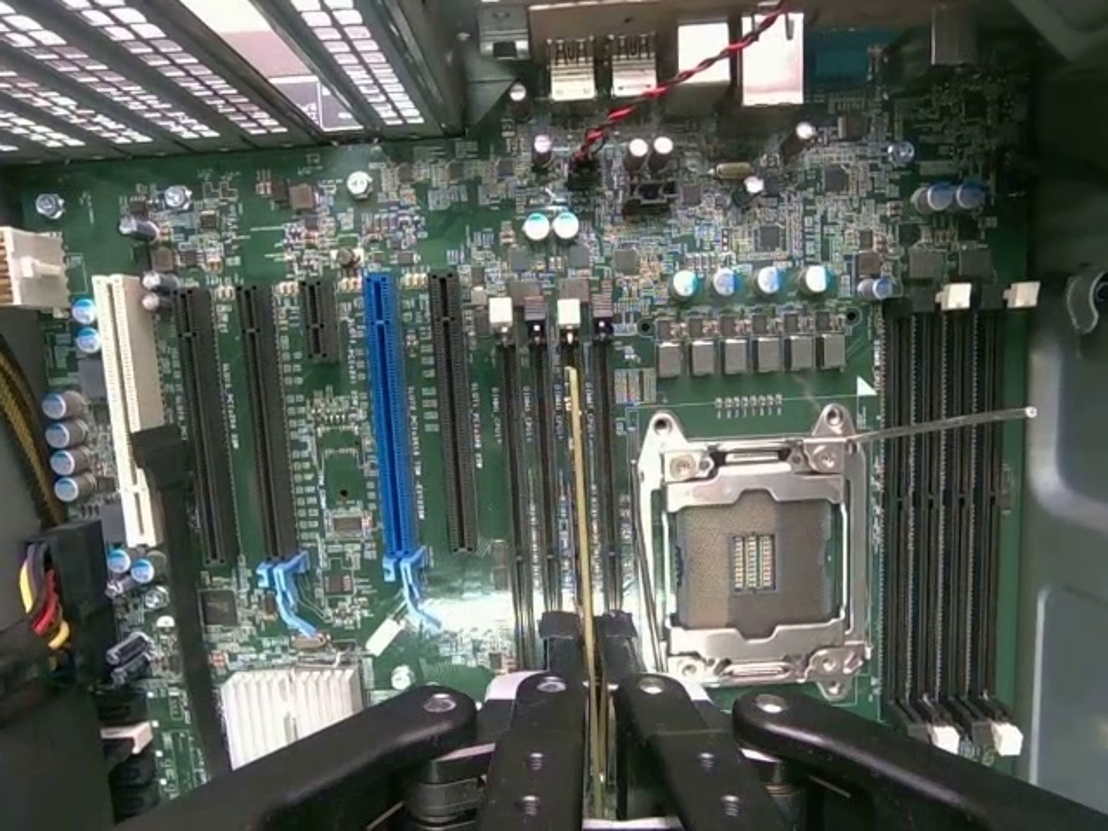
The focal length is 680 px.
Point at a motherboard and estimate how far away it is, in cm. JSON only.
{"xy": [487, 381], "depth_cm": 22.5}
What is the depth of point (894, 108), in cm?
21.5
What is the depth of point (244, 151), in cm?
21.8
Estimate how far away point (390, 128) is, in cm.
20.8
